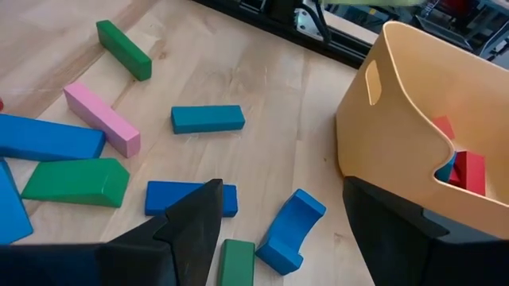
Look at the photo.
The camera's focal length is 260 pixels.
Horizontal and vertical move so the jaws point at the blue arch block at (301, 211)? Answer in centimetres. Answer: The sideways and vertical offset from the gripper's axis to the blue arch block at (301, 211) is 2.7 cm right and 7.6 cm down.
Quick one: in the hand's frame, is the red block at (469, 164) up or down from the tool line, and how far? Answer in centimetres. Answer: The up/down offset of the red block at (469, 164) from the tool axis, in the gripper's frame, is 7.1 cm down.
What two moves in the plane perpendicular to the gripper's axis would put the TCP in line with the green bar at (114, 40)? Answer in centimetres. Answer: Aligning the claw with the green bar at (114, 40) in gripper coordinates takes 15.8 cm left and 6.3 cm up.
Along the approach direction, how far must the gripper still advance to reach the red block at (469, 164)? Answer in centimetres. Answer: The remaining forward travel before the fingers are even with the red block at (469, 164) is 17.4 cm.
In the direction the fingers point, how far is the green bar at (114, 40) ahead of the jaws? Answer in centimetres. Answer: In the gripper's forward direction, the gap from the tips to the green bar at (114, 40) measures 19.0 cm.
